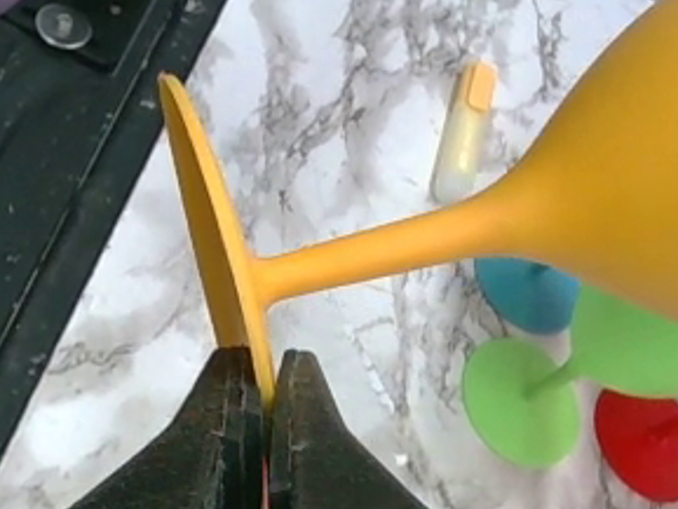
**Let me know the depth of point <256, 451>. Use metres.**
0.102 meters

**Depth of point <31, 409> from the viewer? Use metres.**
0.398 meters

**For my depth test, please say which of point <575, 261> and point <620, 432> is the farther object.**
point <620, 432>

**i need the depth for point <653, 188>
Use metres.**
0.150 meters

